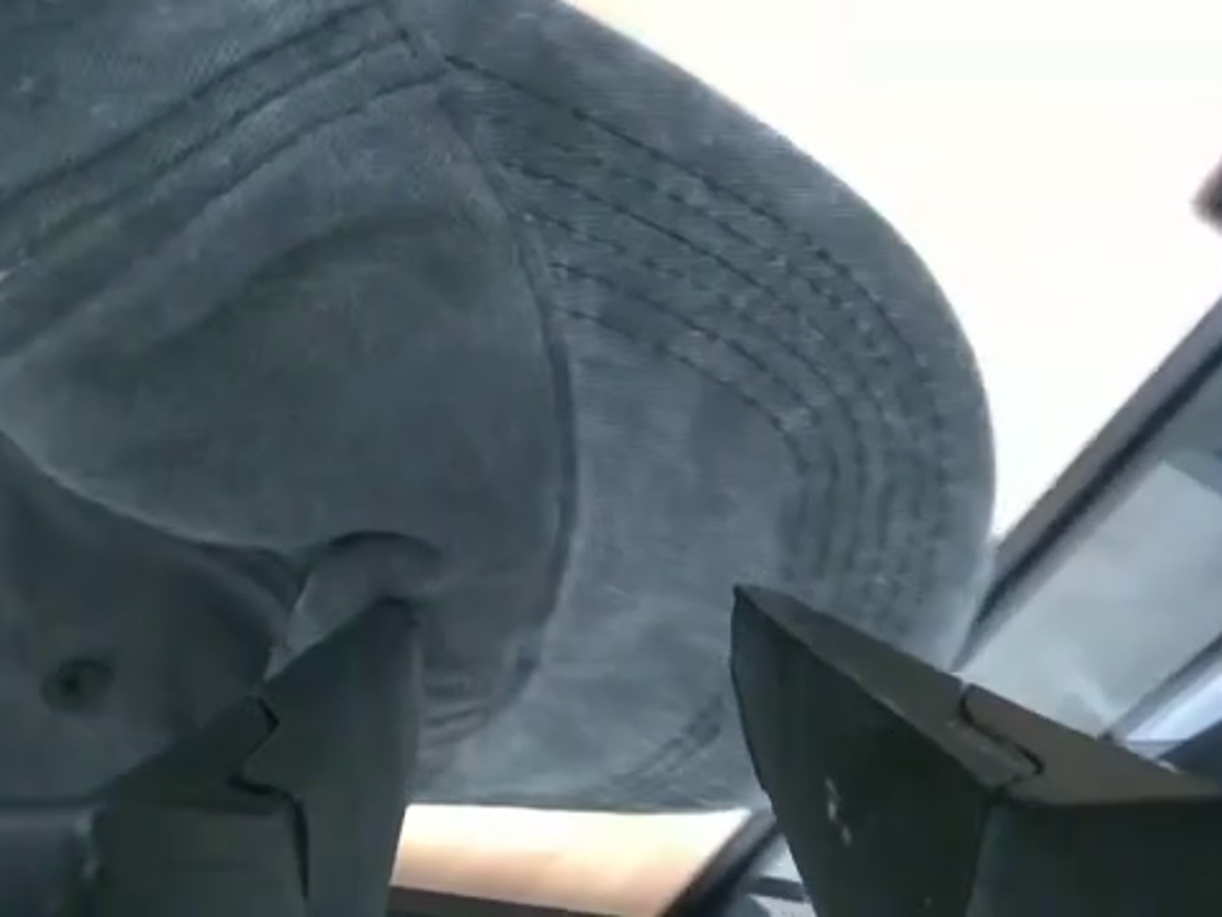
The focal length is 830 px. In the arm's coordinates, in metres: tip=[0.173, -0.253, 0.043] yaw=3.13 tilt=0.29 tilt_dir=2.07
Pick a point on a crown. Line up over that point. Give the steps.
Crown: pixel (355, 566)
Where the gripper would land: (546, 535)
Offset right in the picture ~ -0.028 m
Offset up in the picture ~ 0.005 m (as if seen from straight overhead; perspective puts the point's pixel below the landing spot)
Picture right, in the arm's axes = (cos(yaw), sin(yaw)) = (cos(3.13), sin(3.13)) = (-1.000, 0.012)
Picture up, in the arm's axes = (-sin(yaw), cos(yaw)) = (-0.012, -1.000)
Move = offset right * picture right + offset up * picture up = -0.028 * (-1.000, 0.012) + 0.005 * (-0.012, -1.000) = (0.028, -0.005) m
Target = tip + move = (0.173, -0.253) + (0.028, -0.005) = (0.201, -0.258) m
Length of the move = sqrt(0.028**2 + (-0.005)**2) = 0.028 m
Lined up before moving (within 0.02 m)? 0.028 >= 0.02, so no
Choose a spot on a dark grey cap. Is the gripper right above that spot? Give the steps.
Dark grey cap: pixel (439, 334)
Where the gripper would land: (546, 535)
Offset right in the picture ~ -0.014 m
Offset up in the picture ~ 0.033 m
Picture right, in the arm's axes = (cos(yaw), sin(yaw)) = (cos(3.13), sin(3.13)) = (-1.000, 0.012)
Picture up, in the arm's axes = (-sin(yaw), cos(yaw)) = (-0.012, -1.000)
Move = offset right * picture right + offset up * picture up = -0.014 * (-1.000, 0.012) + 0.033 * (-0.012, -1.000) = (0.014, -0.033) m
Target = tip + move = (0.173, -0.253) + (0.014, -0.033) = (0.187, -0.286) m
Length of the move = sqrt(0.014**2 + (-0.033)**2) = 0.036 m
Lined up (within 0.02 m)? 0.036 >= 0.02, so no
